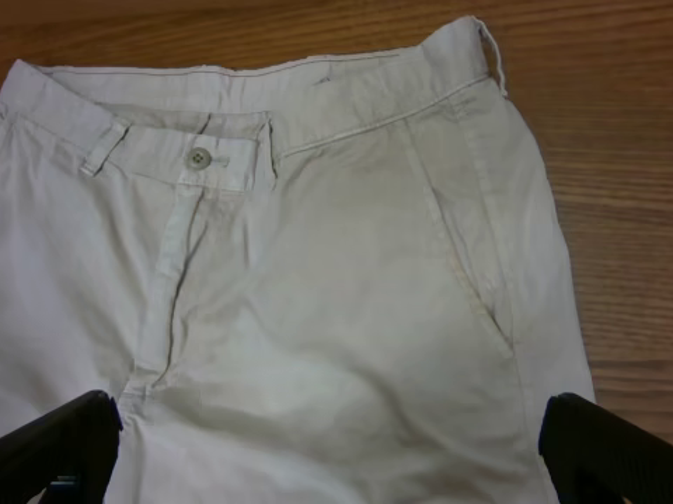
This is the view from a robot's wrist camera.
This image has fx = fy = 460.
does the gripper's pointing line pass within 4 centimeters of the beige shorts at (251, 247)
no
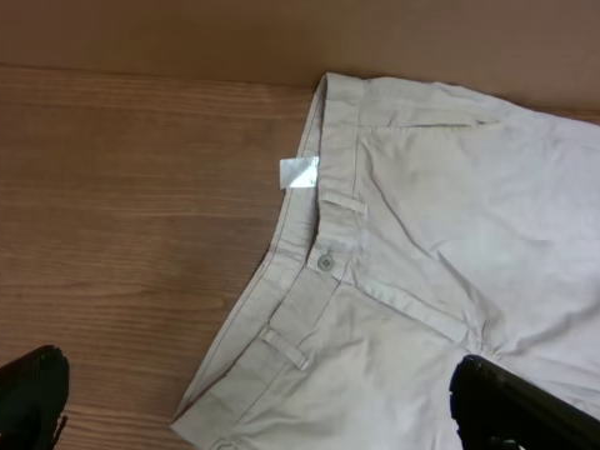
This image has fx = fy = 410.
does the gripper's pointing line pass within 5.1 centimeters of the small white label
no
